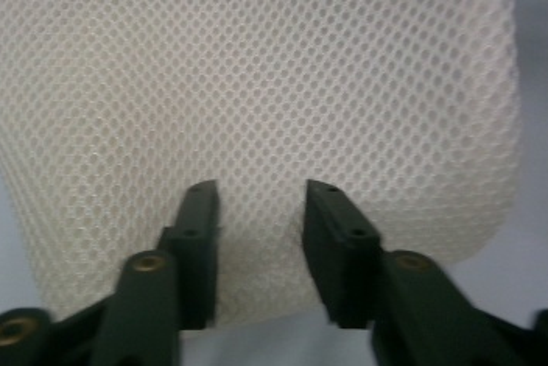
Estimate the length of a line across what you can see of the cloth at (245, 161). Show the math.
Physical size ≈ 14.5 cm
Edge pixels: (0, 161), (514, 161)
Size in the image = 514 - 0 = 514 px
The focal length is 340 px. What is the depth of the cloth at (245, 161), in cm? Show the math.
Distance = focal length × physical size / size in the image = 340 × 14.5 / 514 = 9.6 cm
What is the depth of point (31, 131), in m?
0.096
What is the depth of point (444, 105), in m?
0.093
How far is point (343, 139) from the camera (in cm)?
10.0
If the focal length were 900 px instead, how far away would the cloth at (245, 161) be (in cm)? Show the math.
Distance = focal length × physical size / size in the image = 900 × 14.5 / 514 = 25.4 cm
